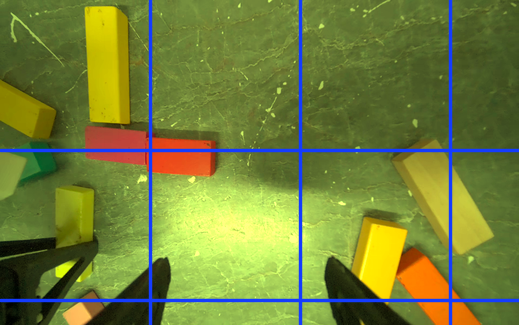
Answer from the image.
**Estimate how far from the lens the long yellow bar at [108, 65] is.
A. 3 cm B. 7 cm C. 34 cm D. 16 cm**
D

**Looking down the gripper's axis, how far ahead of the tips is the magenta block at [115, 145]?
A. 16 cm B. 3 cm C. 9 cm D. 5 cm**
C

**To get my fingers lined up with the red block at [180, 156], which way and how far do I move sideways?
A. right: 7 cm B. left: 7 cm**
B

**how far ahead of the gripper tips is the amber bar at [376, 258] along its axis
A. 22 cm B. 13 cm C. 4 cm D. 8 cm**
C

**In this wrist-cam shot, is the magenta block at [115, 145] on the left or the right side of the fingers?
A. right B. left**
B

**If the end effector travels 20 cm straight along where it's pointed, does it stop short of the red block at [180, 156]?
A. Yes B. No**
B

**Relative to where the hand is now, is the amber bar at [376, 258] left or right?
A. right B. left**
A

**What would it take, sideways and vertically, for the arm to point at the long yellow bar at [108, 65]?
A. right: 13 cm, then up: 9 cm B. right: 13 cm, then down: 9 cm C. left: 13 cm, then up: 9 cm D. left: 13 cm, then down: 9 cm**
C

